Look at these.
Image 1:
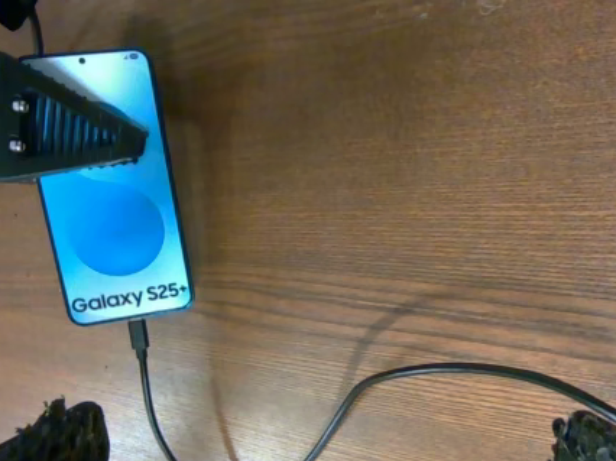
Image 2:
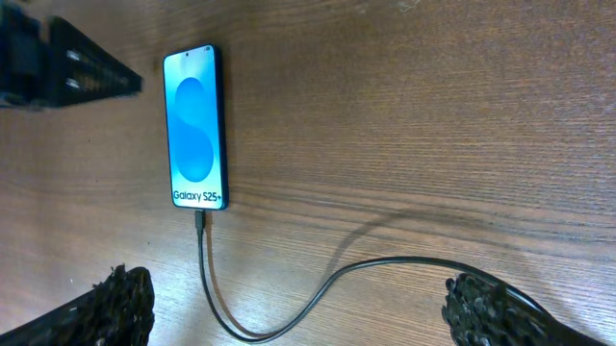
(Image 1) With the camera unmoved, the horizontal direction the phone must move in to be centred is right.
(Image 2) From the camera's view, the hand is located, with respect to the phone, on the right.
